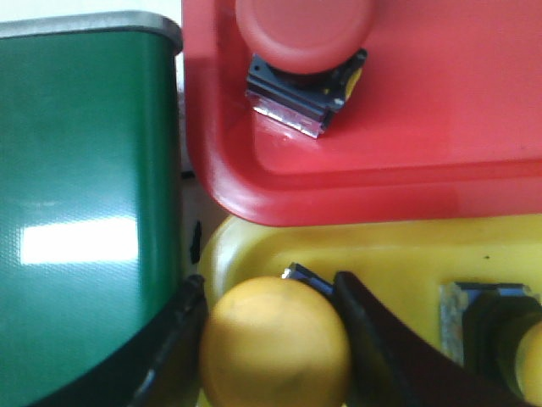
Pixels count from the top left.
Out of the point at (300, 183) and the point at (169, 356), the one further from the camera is the point at (300, 183).
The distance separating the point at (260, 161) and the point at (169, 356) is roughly 4.8 inches.
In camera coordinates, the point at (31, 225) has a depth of 4.8 inches.
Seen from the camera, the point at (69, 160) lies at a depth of 4.9 inches.
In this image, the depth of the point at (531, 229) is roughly 6.8 inches.
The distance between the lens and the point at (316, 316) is 3.7 inches.
